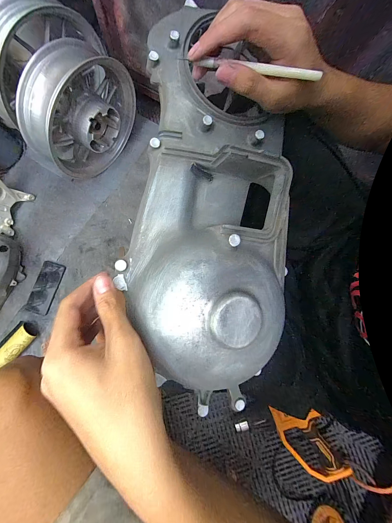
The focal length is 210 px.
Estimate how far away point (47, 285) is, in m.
0.716
